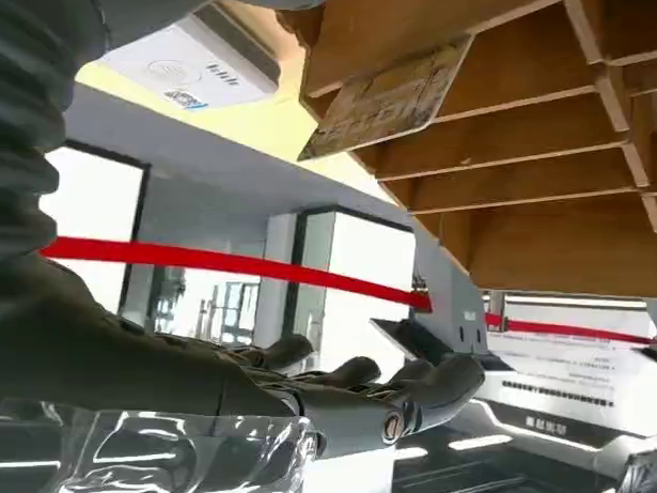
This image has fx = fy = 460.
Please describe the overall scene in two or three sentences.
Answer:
The view is tilted and shows an indoor space with bright white panels, grey walls and a red band running across the background. A dark, multi-fingered robotic hand extends from the left, with clear, shiny plastic beneath it. Above are a brown structure divided into compartments, a flat tan printed piece and a white box-shaped object on a pale yellow surface.
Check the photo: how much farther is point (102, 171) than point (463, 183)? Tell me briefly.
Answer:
Point (102, 171) is farther by 2.67 metres.
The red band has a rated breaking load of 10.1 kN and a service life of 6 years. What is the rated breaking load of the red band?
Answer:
10.1 kN
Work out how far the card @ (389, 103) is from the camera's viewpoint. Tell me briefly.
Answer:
Somewhere near 0.14 metres.
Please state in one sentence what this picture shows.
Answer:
The picture shows a dark robotic hand with extended fingers in an indoor space, with a brown compartmented structure above it and a red band stretching across the background.
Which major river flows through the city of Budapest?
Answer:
The Danube
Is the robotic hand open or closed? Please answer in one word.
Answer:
Open
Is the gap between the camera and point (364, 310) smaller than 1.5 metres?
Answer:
no
